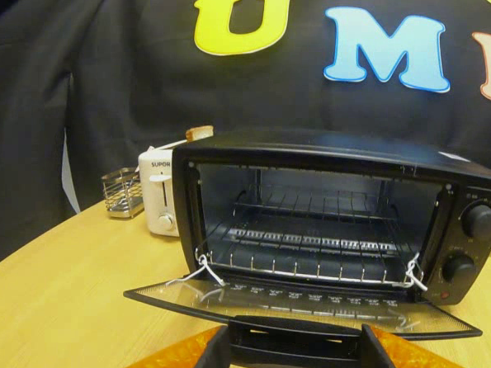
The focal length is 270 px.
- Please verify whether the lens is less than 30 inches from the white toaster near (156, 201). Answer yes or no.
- Yes.
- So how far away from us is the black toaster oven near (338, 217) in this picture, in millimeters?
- 399 millimeters.
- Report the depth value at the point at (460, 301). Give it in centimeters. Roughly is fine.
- 19 centimeters.
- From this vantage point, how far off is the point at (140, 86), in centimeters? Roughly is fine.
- 77 centimeters.
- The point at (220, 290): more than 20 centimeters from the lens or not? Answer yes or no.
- Yes.
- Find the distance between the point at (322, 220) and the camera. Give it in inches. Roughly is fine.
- 16 inches.
